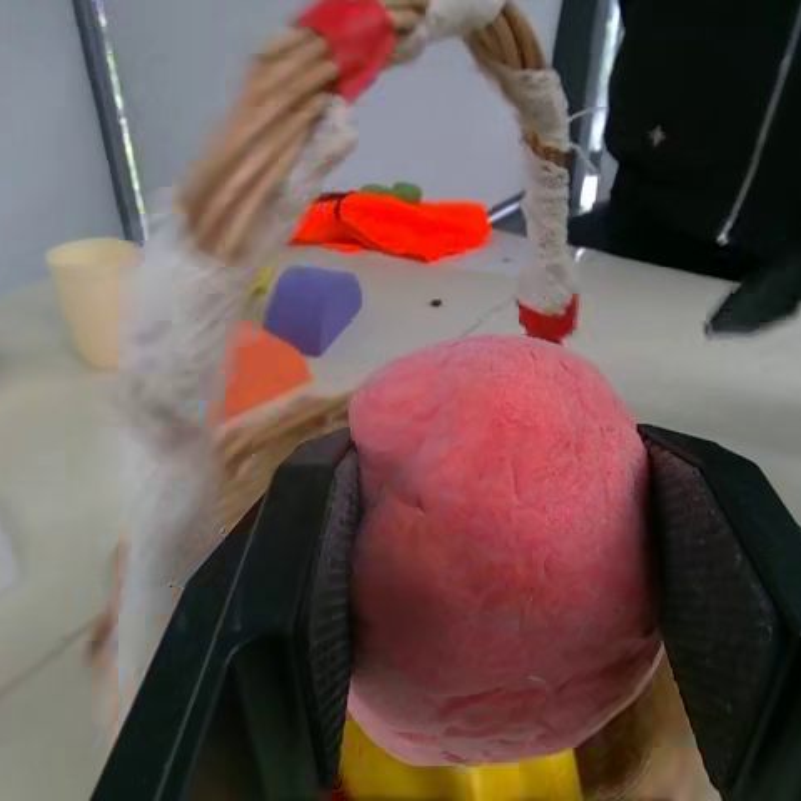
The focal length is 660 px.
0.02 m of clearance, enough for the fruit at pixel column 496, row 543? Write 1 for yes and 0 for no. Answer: 0
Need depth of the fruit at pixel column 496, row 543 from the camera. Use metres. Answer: Approximately 0.077 m.
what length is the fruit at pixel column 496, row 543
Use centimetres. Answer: Approximately 5.9 cm.
